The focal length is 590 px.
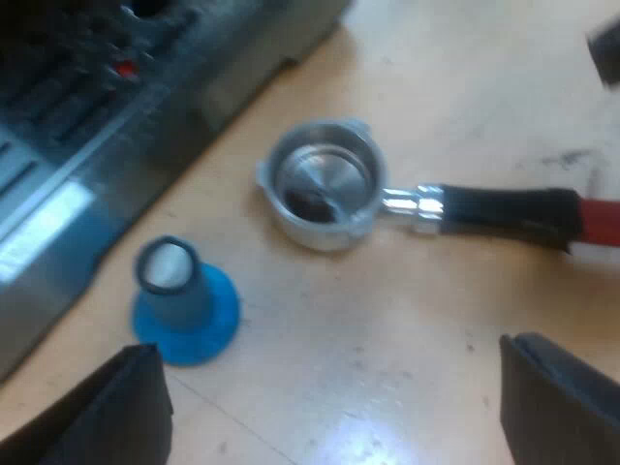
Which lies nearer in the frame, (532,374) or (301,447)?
(532,374)

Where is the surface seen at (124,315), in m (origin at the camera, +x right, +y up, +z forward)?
(-0.092, -0.032, 0.281)

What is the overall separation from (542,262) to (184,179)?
0.20 meters

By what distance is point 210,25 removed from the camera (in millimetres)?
287

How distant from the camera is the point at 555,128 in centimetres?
35.1

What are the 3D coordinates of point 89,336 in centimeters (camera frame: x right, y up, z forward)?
(-10.6, -4.2, 27.6)

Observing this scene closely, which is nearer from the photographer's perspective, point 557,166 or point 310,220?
point 310,220

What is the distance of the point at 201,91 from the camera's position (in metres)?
0.28

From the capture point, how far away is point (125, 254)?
0.29m

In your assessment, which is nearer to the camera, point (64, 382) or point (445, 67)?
point (64, 382)

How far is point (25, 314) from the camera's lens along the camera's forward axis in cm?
25.0

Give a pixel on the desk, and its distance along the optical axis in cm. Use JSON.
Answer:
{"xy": [387, 339], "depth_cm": 28.8}

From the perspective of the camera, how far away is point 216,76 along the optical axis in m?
0.29

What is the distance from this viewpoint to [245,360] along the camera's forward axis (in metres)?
0.28

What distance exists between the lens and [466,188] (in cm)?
30.2

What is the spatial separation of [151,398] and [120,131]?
179 mm

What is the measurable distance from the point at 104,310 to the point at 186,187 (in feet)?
0.25

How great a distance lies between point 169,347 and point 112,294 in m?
0.04

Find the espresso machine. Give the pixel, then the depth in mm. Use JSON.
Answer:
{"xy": [97, 126], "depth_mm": 259}
